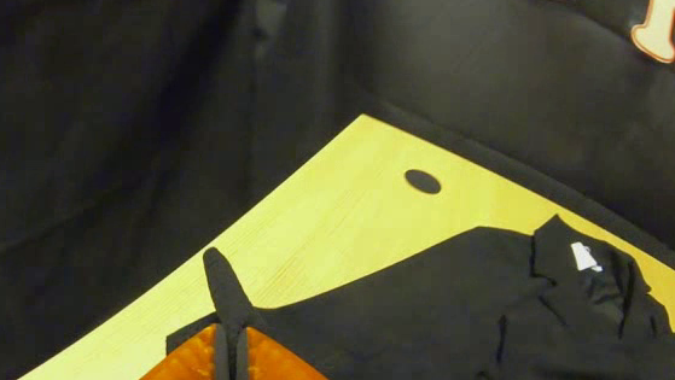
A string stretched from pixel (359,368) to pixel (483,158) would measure 61.1 cm.
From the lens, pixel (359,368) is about 24.4 cm away.
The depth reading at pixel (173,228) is 73.4 cm.
